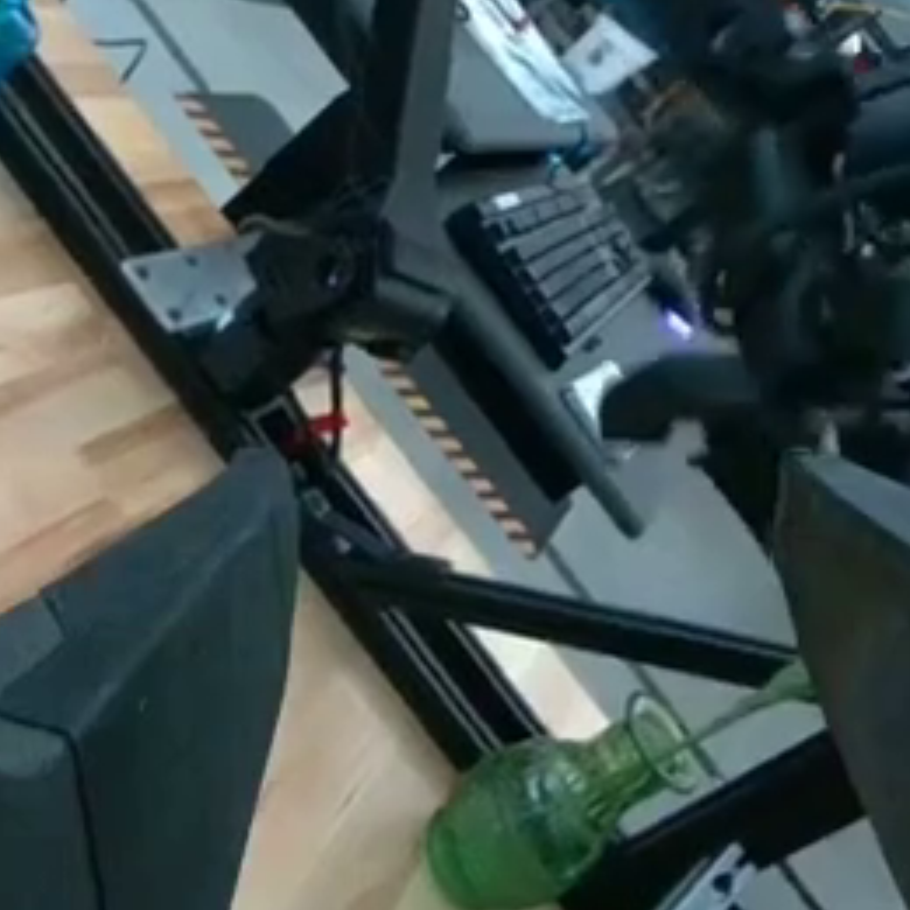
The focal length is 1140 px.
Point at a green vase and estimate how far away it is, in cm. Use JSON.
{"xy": [523, 827], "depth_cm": 55.1}
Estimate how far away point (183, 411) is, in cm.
64.6
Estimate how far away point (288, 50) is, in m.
3.699
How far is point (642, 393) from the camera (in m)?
0.435
